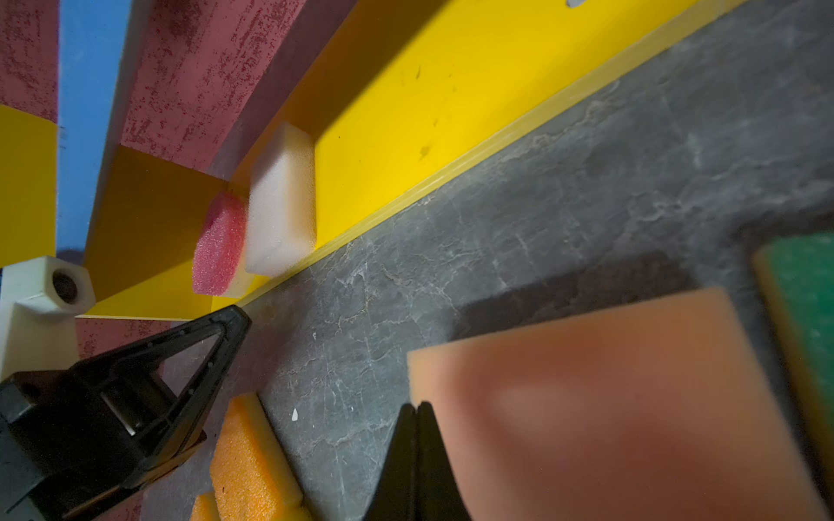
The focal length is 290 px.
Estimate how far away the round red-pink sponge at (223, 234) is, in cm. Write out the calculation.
True size ≈ 9.7 cm
Edges: (208, 294), (233, 195)
Size in the image = √((233 − 208)² + (294 − 195)²) = 102 px
Depth = focal length × true size ÷ size in the image = 290 × 9.7 ÷ 102 = 27.6 cm
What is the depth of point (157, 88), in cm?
49.9
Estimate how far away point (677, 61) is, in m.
0.10
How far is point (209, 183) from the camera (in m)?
0.43
